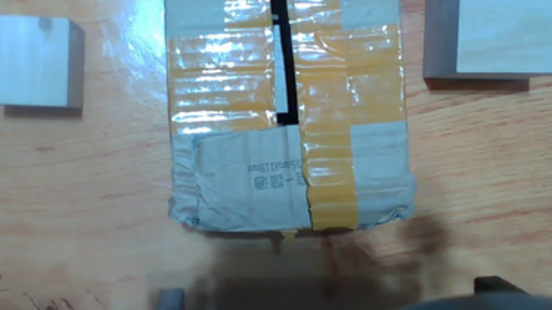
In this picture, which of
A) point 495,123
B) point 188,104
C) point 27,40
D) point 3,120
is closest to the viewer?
point 188,104

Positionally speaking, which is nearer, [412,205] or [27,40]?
[412,205]

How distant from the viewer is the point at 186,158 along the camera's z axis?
0.310m

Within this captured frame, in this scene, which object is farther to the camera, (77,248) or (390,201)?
(77,248)

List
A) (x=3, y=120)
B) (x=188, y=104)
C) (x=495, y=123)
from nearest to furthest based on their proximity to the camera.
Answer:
(x=188, y=104) < (x=3, y=120) < (x=495, y=123)

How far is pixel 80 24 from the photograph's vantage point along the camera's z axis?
0.411 metres

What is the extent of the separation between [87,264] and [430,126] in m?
0.235

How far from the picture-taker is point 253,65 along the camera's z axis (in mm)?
309

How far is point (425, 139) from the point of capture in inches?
17.21

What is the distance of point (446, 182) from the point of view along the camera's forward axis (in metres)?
0.440

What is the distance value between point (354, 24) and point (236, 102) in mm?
66

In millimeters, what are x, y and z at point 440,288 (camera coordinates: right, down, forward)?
(104, 85, 444)

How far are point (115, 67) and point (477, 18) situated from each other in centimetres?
21.5

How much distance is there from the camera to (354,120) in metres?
0.317

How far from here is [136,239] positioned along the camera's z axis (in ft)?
1.383

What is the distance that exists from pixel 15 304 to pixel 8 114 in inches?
4.79

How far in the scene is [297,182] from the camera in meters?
0.315

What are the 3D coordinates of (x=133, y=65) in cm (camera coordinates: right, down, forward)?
(-9.0, -5.7, 41.6)

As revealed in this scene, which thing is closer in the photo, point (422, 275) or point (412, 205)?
point (412, 205)

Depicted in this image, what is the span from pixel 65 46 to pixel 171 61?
0.092 meters

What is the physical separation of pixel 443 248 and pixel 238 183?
0.186 meters

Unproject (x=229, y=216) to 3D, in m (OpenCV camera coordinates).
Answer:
(-0.022, 0.029, 0.312)

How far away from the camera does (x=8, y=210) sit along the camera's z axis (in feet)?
1.352
